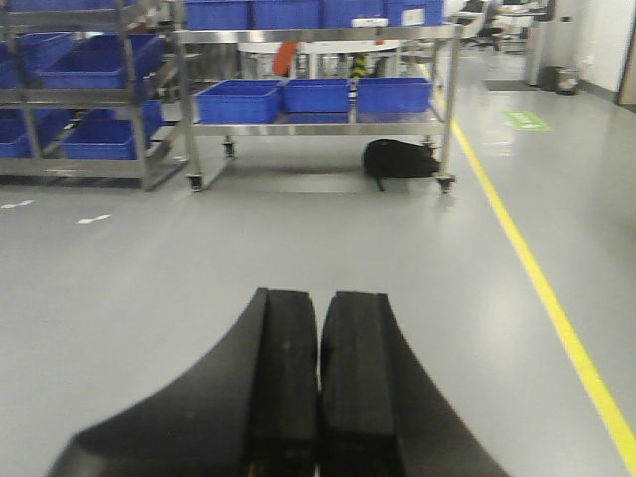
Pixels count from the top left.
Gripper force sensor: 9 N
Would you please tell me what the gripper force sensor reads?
It reads 9 N.
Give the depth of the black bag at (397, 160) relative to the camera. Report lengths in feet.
Somewhere near 9.9 feet.
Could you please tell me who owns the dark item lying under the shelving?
I'm sorry, but the photo can't show who owns it.
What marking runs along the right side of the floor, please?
A long yellow line.
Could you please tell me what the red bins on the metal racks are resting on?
The bins are blue, resting on metal shelves.
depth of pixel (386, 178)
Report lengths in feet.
It's 9.8 feet away.
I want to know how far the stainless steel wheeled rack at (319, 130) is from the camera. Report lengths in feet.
8.8 feet or so.
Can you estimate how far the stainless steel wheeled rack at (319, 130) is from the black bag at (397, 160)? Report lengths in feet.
The distance is about 1.9 feet.
